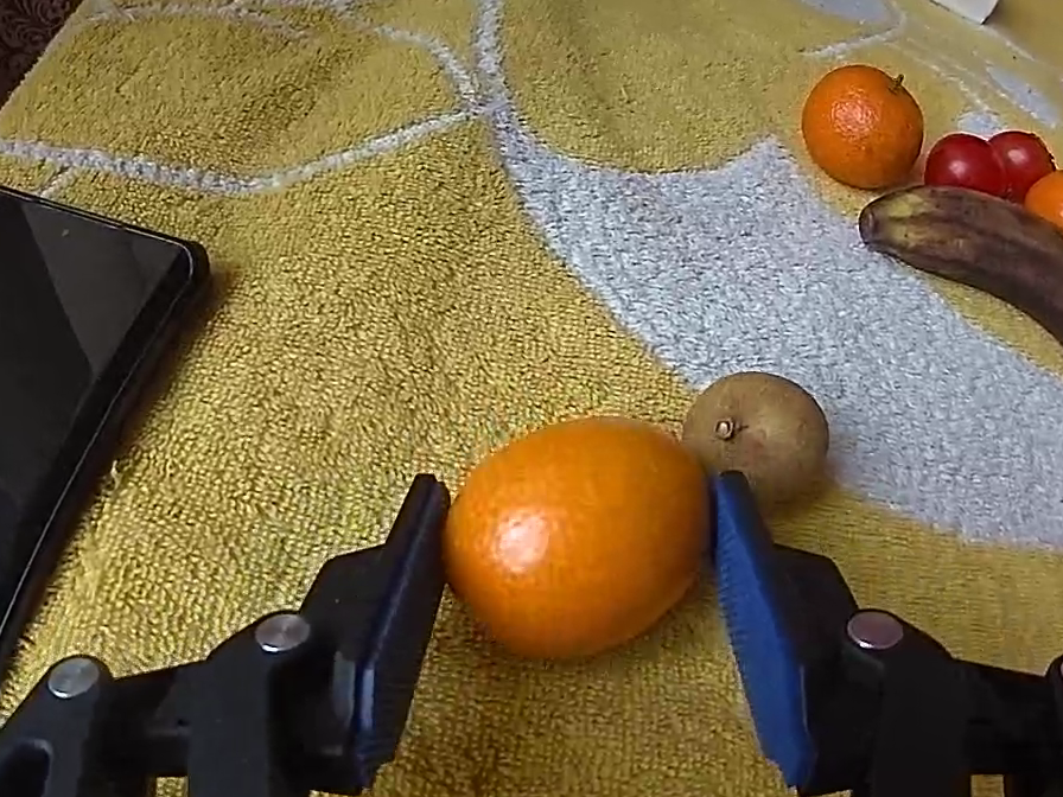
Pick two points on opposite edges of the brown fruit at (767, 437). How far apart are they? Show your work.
Real size: about 2.9 cm
Edges: (700, 395), (824, 473)
Apparent size = sqrt((824 - 700)^2 + (473 - 395)^2) = 146 px
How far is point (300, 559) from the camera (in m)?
0.115
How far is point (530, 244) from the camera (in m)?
0.177
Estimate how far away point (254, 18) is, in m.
0.209
